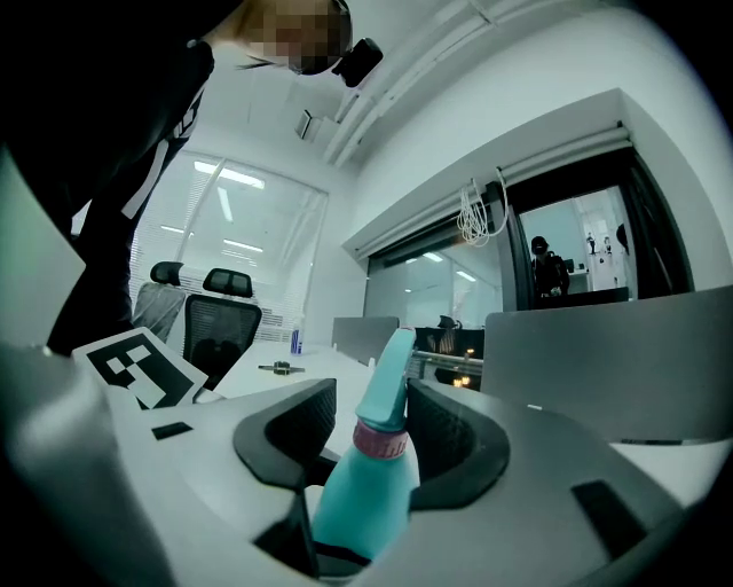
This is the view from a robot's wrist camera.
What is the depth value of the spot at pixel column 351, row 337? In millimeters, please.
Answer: 1038 millimeters
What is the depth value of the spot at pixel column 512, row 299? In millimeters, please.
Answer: 601 millimeters
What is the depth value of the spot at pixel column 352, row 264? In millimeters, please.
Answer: 1806 millimeters
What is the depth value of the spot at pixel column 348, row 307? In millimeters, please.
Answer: 1756 millimeters
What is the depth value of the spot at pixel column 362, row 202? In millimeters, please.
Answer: 1559 millimeters
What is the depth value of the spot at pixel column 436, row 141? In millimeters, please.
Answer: 808 millimeters
